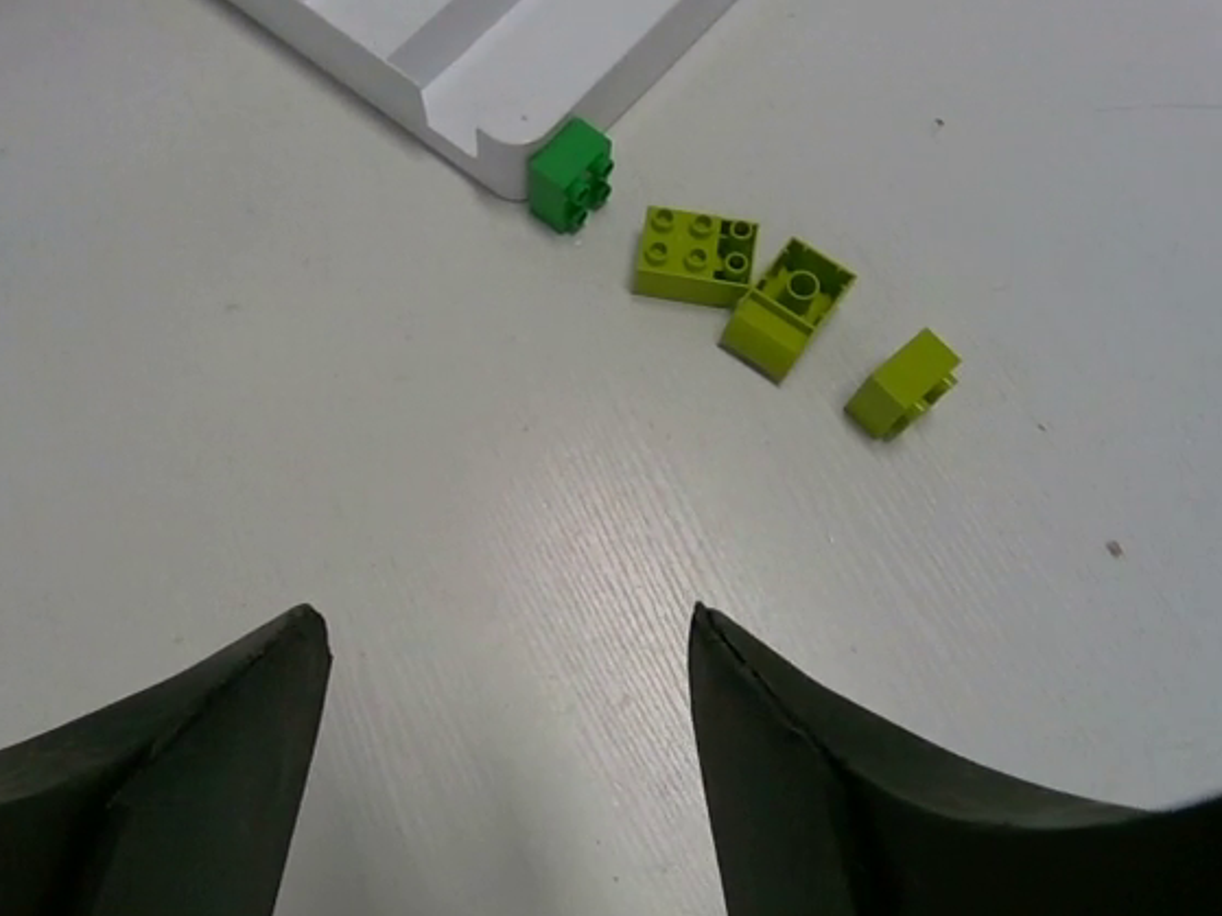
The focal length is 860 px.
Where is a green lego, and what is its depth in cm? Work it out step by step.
Pixel: (696, 256)
Edge pixels: (638, 248), (751, 267)
Apparent span = √((751 − 638)² + (267 − 248)²) = 115 px
True span ≈ 4.6 cm
Distance from the camera = focal length × true span / apparent span = 860 × 4.6 / 115 = 34.4 cm
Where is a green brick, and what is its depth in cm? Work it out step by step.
Pixel: (772, 324)
Edge pixels: (745, 362), (822, 256)
Apparent span = √((822 − 745)² + (362 − 256)²) = 131 px
True span ≈ 5.3 cm
Distance from the camera = focal length × true span / apparent span = 860 × 5.3 / 131 = 34.8 cm
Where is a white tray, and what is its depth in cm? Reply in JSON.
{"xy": [482, 73], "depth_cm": 39.8}
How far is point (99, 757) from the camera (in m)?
0.082
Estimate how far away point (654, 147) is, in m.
0.388
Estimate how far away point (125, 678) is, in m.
0.325
